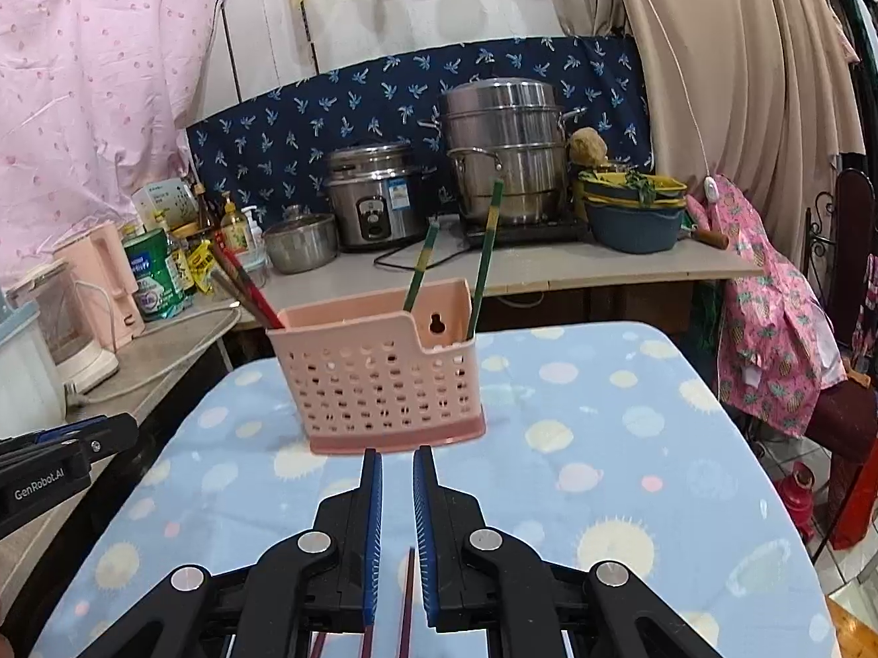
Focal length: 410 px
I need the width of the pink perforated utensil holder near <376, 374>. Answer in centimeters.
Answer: 18.0 centimeters.
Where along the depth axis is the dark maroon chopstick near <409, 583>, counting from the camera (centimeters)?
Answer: 27.1 centimeters.
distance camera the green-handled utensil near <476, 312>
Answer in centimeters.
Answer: 34.2 centimeters.
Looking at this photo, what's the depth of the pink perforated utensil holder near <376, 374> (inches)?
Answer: 14.6 inches.
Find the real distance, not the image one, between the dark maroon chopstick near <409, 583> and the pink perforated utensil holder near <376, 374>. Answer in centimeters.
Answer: 18.4 centimeters.
